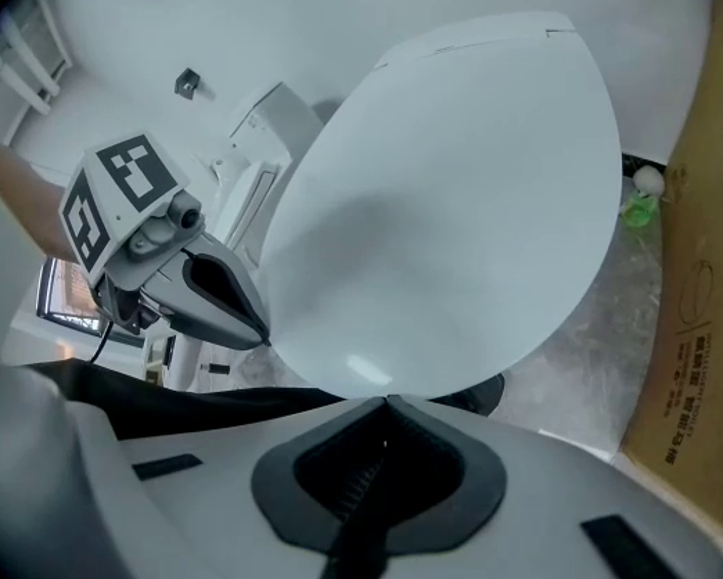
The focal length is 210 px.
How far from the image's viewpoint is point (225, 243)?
66.9 cm

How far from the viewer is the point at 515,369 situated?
0.43m

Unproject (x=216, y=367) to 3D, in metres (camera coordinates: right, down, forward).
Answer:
(-0.766, 0.399, 0.966)

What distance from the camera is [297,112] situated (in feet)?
2.08

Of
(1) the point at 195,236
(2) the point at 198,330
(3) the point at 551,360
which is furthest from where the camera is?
(3) the point at 551,360

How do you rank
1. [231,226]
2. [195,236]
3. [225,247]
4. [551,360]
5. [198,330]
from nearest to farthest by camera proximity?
[198,330], [195,236], [225,247], [551,360], [231,226]

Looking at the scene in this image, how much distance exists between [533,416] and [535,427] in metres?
0.03

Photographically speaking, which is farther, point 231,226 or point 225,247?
point 231,226

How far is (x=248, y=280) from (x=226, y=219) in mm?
735

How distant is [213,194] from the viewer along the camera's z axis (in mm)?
1489

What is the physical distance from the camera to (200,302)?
0.471 ft

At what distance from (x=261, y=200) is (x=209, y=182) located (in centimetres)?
118.9

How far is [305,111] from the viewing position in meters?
0.65

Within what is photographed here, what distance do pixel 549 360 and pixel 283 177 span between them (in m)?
1.00

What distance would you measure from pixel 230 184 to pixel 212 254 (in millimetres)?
1610

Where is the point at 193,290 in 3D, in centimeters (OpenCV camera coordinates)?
(-13.2, 0.0, 14.4)

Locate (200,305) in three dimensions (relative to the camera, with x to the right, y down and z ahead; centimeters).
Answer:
(-12.4, 1.1, 14.3)

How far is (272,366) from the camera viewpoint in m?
1.00

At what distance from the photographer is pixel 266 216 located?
72.3 centimetres

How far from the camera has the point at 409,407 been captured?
0.09 m

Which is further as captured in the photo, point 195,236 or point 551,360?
point 551,360

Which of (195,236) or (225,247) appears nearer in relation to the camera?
(195,236)

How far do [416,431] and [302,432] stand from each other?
1.82 inches
